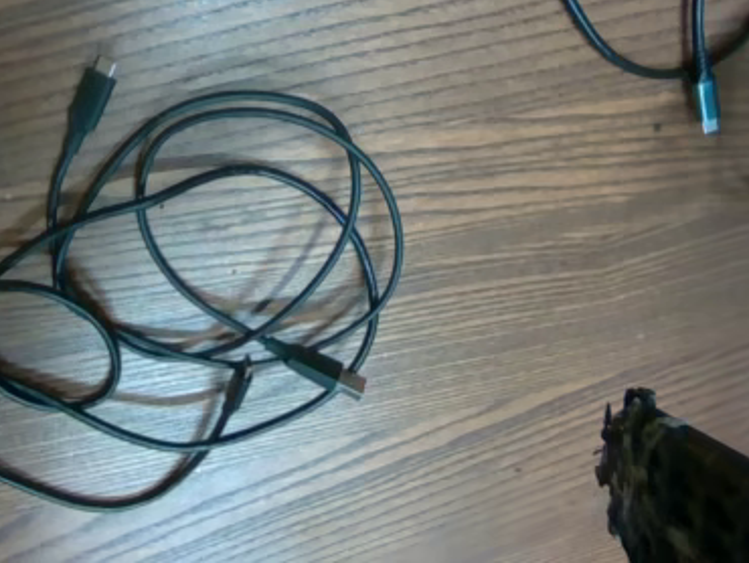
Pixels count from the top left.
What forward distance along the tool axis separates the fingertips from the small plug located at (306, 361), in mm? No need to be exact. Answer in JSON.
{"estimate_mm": 164}
